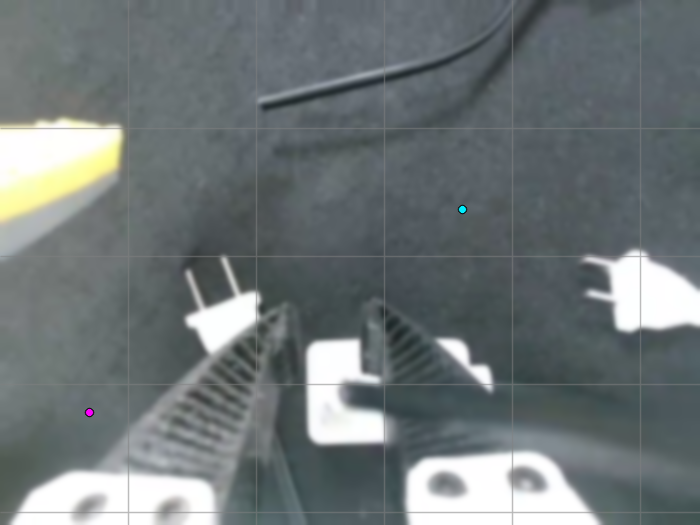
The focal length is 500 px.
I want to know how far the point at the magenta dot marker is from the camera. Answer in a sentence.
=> In camera coordinates, the point at the magenta dot marker has a depth of 16.8 centimeters.
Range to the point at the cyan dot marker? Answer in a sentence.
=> Judging by eye, the point at the cyan dot marker is 17.1 centimeters from the camera.
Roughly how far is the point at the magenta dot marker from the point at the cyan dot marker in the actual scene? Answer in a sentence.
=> The Euclidean distance from the point at the magenta dot marker to the point at the cyan dot marker measures 14.4 centimeters.
